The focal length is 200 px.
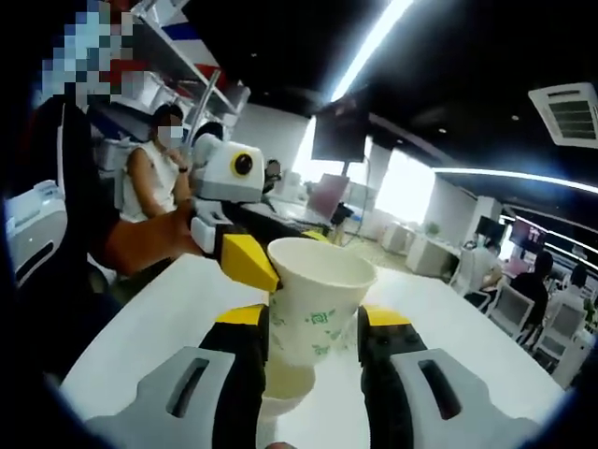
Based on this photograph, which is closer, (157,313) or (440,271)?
(157,313)

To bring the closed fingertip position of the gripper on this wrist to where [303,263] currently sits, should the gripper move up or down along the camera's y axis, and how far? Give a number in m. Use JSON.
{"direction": "up", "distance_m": 0.023}

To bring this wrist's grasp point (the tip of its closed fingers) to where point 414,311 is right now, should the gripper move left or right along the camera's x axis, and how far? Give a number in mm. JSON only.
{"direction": "right", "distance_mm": 330}

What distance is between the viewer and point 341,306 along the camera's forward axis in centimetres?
9.9

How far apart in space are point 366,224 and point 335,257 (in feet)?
17.437

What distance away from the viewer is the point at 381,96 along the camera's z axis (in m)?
2.840

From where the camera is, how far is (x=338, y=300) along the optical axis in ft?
0.320

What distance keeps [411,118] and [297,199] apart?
278.7 cm

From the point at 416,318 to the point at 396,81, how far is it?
119.53 inches

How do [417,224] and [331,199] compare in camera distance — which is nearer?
[331,199]

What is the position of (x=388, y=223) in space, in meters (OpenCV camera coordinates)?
(2.165, 0.171, 5.273)

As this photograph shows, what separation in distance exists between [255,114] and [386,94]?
3.333 metres

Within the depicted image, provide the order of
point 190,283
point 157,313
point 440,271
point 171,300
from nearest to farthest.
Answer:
point 157,313 → point 171,300 → point 190,283 → point 440,271

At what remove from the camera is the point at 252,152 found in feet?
0.662

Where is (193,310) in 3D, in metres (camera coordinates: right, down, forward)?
(-0.216, 0.172, 0.290)

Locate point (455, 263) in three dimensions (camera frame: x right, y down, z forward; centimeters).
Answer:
(308.2, 98.9, 332.4)

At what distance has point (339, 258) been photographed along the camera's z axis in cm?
14.1

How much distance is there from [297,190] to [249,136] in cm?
304.1

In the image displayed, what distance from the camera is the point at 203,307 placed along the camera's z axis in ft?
1.011

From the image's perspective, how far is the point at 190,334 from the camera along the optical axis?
0.765ft

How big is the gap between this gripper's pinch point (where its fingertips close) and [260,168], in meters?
0.155

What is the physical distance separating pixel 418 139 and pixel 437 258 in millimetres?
2719

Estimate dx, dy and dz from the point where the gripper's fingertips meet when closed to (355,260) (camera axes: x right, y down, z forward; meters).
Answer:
(0.020, -0.025, 0.008)

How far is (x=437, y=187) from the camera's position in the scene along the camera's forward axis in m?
5.215

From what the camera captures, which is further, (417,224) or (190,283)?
(417,224)

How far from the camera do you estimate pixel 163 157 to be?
3.031 ft

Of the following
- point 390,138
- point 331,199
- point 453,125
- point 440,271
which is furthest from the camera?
point 390,138
